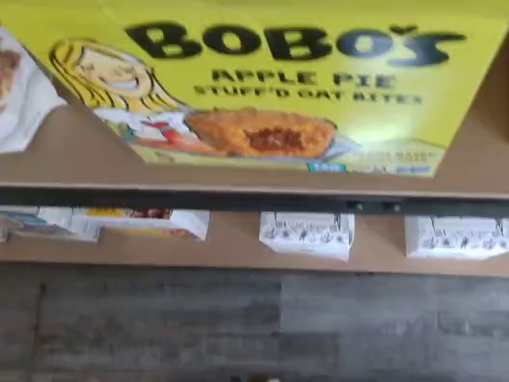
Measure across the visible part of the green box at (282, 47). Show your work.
Actual size ≈ 15.5 cm
Edges: (23, 47), (498, 47)
Size in the image = 498 - 23 = 475 px
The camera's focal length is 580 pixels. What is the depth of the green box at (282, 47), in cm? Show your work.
Distance from the camera = focal length · actual size / size in the image = 580 · 15.5 / 475 = 18.9 cm
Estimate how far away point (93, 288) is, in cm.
101.4
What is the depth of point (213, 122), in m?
0.250
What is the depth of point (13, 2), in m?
0.173
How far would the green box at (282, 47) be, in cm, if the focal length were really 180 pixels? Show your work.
Distance from the camera = focal length · actual size / size in the image = 180 · 15.5 / 475 = 5.9 cm
